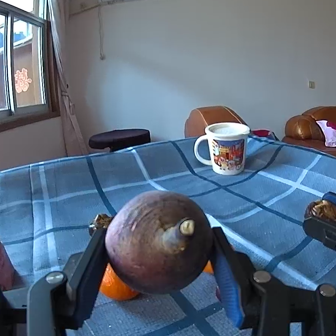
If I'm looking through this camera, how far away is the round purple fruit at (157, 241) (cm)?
8.8
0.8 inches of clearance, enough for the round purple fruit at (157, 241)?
No
